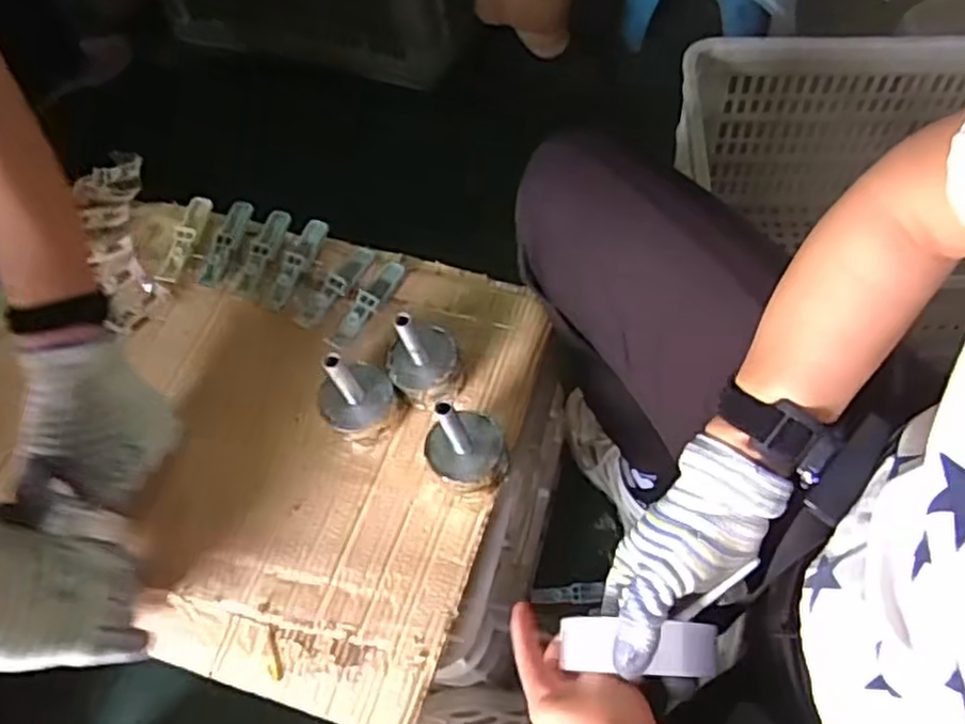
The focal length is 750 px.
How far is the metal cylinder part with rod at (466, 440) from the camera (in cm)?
58.9
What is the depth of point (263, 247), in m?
0.750
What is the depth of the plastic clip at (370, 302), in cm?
72.3
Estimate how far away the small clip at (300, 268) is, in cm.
74.9
